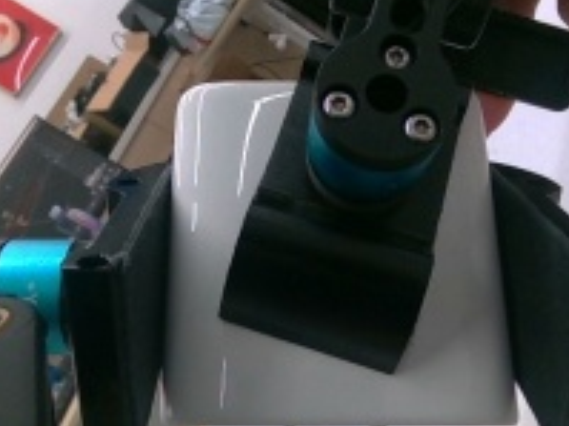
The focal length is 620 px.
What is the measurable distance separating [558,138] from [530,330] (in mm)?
239

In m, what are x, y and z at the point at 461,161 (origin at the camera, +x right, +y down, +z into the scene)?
(0.027, -0.008, 0.094)

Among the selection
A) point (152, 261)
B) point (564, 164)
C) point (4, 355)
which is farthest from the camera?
point (564, 164)

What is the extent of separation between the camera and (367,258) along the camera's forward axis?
3.59 inches

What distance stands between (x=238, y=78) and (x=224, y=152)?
2950mm

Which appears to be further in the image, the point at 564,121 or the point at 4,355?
the point at 564,121

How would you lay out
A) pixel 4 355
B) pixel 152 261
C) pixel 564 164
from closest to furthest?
1. pixel 4 355
2. pixel 152 261
3. pixel 564 164

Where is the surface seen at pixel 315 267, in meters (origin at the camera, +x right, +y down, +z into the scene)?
(0.005, 0.008, 0.092)

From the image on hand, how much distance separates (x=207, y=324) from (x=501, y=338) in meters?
0.04

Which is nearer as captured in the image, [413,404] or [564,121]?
[413,404]

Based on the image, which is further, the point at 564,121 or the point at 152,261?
the point at 564,121

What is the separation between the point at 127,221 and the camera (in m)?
0.08

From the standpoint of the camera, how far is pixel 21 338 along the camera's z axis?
66 mm

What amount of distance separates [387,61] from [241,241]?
3.3 centimetres

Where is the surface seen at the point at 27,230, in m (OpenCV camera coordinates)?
(-0.764, 0.051, 1.824)

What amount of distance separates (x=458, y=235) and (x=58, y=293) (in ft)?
0.18

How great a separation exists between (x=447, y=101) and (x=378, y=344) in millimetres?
34

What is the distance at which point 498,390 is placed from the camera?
3.36 inches

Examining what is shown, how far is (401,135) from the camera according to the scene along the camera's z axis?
0.08m

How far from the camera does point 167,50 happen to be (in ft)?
10.72

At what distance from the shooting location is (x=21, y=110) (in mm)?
3064

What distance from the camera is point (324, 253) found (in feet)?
0.30

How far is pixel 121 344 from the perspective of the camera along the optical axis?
0.239 feet
